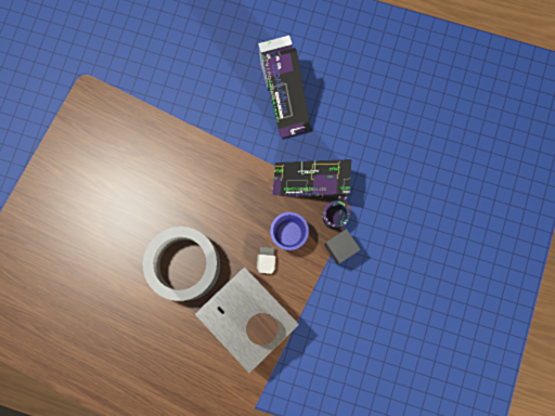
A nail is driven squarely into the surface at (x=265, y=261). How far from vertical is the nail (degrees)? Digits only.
2
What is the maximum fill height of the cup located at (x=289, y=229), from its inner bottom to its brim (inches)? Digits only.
1.3
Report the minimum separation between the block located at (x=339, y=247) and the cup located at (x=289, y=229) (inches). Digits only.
1.1
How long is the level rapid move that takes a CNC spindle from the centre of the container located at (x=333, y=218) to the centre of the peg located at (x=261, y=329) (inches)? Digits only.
7.6
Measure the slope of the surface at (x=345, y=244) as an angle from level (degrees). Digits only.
0
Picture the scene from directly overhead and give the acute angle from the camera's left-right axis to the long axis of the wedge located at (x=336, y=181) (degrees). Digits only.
5
